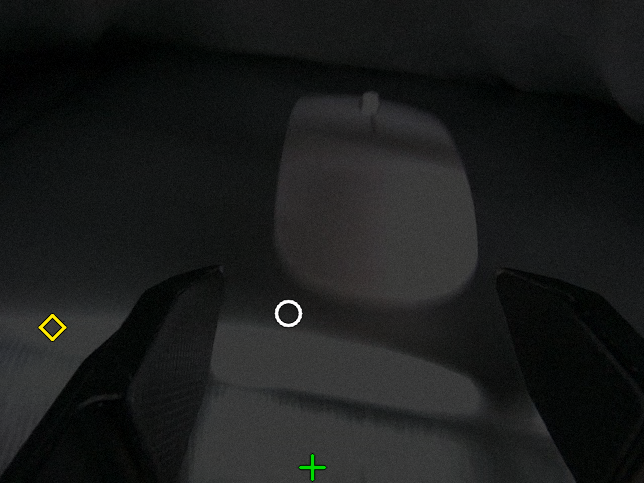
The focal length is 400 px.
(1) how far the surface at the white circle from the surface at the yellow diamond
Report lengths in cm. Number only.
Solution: 5.8
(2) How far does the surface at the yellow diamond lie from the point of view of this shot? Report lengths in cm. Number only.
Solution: 9.6
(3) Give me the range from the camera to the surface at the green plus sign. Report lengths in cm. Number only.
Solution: 8.4
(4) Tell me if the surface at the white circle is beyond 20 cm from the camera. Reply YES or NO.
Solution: NO
